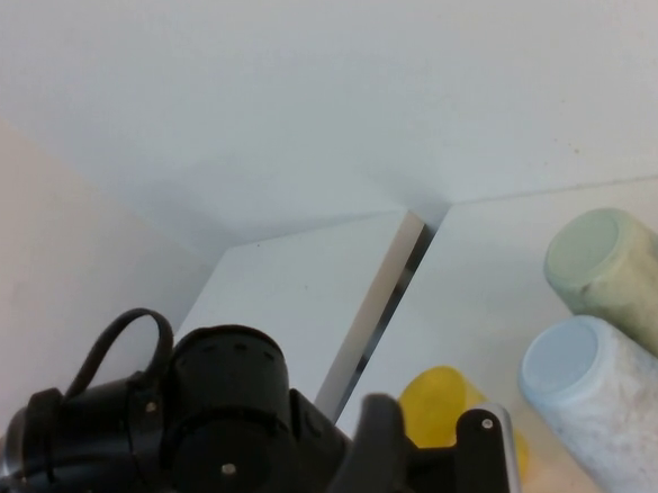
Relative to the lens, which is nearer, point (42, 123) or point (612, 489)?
point (612, 489)

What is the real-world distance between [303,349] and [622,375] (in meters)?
0.615

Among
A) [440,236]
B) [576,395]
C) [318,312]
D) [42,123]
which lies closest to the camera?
[576,395]

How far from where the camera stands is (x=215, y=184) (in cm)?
117.6

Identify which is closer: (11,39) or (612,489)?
(612,489)

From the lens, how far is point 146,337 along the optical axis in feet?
5.229

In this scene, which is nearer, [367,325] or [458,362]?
[458,362]

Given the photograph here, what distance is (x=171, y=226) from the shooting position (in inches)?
61.46

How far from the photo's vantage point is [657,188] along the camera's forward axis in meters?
0.593

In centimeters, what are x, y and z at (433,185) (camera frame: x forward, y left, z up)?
(82.2, -12.6, 7.4)

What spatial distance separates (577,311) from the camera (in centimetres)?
38.7

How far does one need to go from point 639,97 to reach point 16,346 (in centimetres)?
131.7

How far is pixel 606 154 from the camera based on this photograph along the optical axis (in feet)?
2.013

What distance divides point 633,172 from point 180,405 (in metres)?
0.487

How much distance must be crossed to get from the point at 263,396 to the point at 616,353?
0.572 ft

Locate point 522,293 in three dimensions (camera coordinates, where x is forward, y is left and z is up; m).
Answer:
(0.645, -0.183, -0.044)

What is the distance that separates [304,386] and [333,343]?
0.213ft

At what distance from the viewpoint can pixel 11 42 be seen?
105.1 centimetres

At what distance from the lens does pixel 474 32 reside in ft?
1.860

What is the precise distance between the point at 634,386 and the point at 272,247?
3.053ft

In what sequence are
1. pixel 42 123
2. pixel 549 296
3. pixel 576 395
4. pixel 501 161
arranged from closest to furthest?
pixel 576 395 < pixel 549 296 < pixel 501 161 < pixel 42 123

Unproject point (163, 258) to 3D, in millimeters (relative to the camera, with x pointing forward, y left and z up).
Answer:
(1626, 393, -28)

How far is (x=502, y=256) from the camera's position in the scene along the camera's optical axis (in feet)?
2.308
